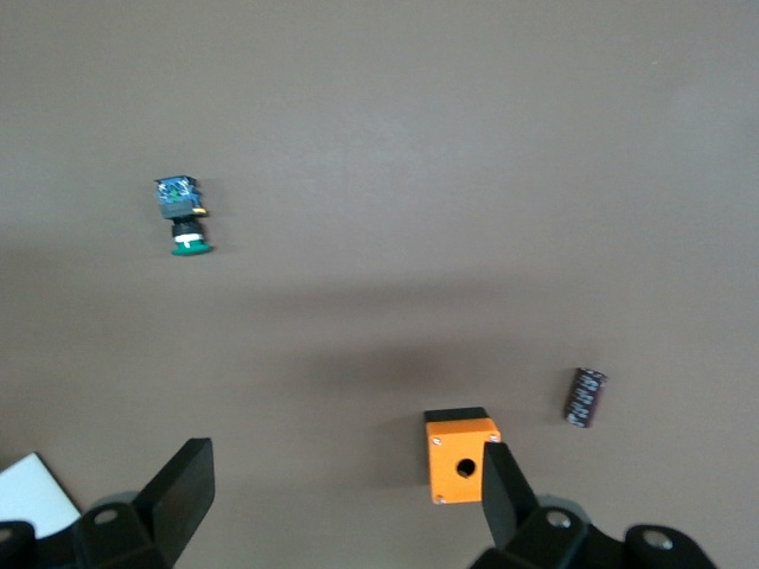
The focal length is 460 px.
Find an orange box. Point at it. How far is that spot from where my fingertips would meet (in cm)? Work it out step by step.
Where the fingertips would meet: at (352, 453), depth: about 16.4 cm
Orange box: at (459, 433), depth: about 47.5 cm
Ahead = object depth - fingertip depth = 47.5 - 16.4 = 31.1 cm
Right of the fingertips: about 9.1 cm
Down from the fingertips: about 9.3 cm
Distance = sqrt(ahead^2 + right^2 + down^2) = sqrt(31.1^2 + 9.1^2 + 9.3^2) = 33.7 cm
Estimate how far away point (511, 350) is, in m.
0.524
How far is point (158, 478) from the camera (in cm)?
12.4
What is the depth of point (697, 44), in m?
0.477
